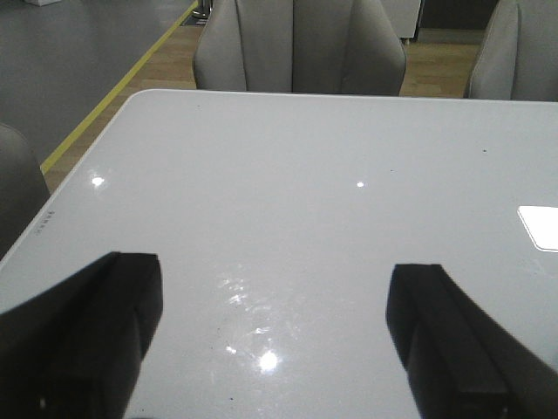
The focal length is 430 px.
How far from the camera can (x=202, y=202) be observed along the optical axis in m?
0.573

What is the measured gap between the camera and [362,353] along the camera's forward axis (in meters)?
0.401

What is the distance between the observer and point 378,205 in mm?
570

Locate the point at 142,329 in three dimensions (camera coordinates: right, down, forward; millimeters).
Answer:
(-30, 31, 94)

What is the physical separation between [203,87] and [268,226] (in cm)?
52.6

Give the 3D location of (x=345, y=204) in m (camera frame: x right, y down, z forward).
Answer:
(0.088, 0.020, 0.571)

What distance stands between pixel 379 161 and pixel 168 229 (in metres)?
0.327

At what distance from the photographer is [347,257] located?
496 mm

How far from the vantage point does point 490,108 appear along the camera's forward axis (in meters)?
0.778

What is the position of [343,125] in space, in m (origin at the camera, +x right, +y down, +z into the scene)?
(0.109, -0.111, 0.736)

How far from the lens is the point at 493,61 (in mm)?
885

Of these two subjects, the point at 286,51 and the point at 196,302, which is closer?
the point at 196,302

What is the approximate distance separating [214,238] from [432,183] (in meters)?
0.315

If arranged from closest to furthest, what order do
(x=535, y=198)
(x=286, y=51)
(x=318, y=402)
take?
(x=318, y=402)
(x=535, y=198)
(x=286, y=51)

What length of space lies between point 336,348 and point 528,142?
0.501m

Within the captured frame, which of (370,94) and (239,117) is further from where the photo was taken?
(370,94)

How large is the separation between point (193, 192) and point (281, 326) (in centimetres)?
24.5

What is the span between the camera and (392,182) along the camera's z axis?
2.003 ft

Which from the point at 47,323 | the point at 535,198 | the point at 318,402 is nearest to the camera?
the point at 47,323

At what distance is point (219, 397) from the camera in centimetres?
37.0

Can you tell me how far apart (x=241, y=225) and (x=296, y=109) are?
12.57 inches

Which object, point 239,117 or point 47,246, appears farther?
point 239,117

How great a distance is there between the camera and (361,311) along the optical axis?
439 mm
